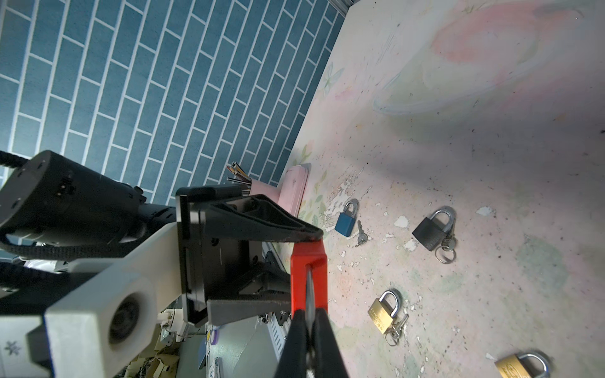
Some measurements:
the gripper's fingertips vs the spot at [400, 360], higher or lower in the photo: higher
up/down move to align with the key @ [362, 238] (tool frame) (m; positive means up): -0.139
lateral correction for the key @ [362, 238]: right
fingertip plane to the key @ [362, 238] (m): 0.240
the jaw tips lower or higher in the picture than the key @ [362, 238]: lower
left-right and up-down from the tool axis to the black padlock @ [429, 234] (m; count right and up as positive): 0.158, -0.073
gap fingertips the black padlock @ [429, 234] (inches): 9.3
